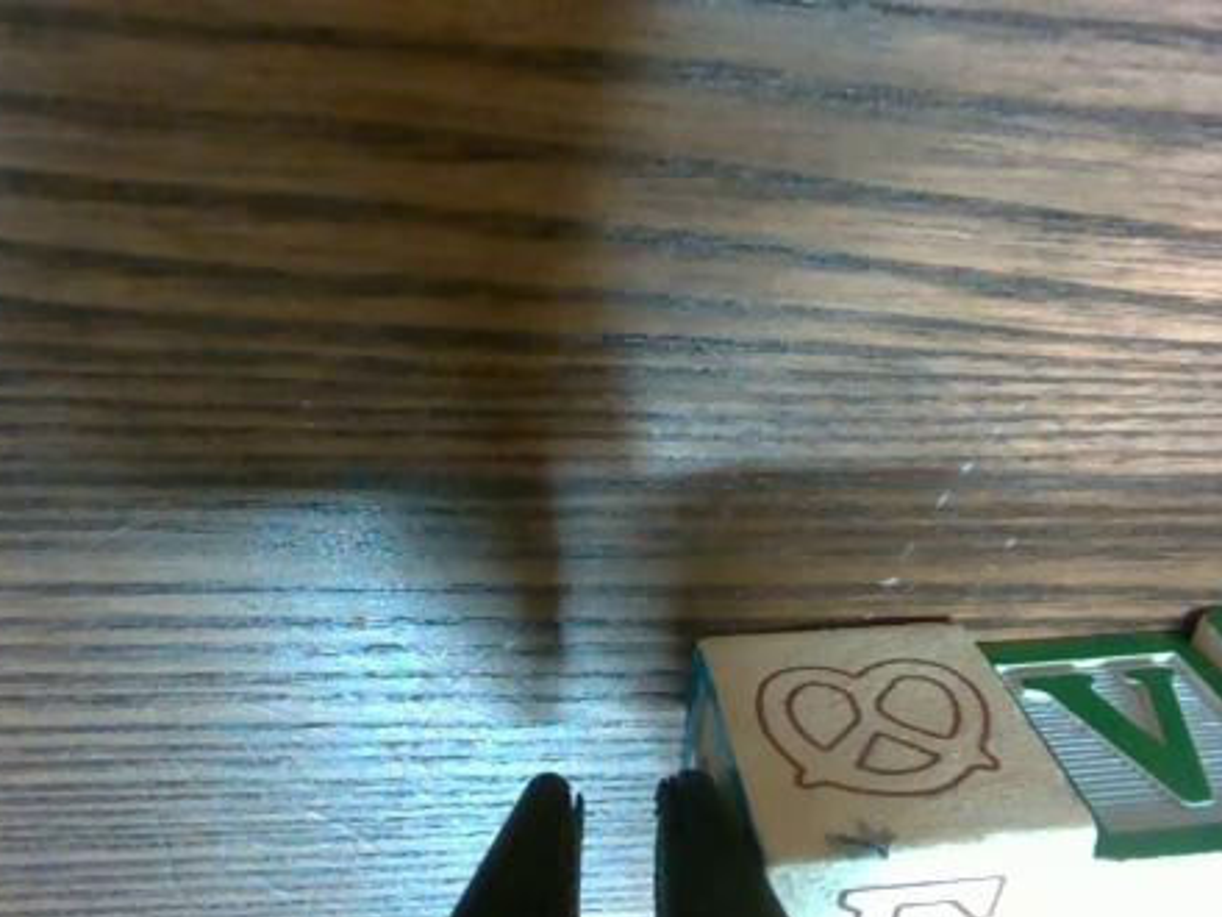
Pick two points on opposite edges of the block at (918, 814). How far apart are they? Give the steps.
Real size ≈ 3.1 cm
Edge pixels: (750, 825), (1083, 804)
Size in pixels = √((1083 − 750)² + (825 − 804)²) = 334 px
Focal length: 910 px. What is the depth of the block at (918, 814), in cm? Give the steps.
Distance = focal length × real size ÷ size in pixels = 910 × 3.1 ÷ 334 = 8.4 cm
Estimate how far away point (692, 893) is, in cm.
6.9
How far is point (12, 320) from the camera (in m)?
0.073
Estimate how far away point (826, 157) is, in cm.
7.4
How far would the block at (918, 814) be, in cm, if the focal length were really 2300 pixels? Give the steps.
Distance = focal length × real size ÷ size in pixels = 2300 × 3.1 ÷ 334 = 21.3 cm
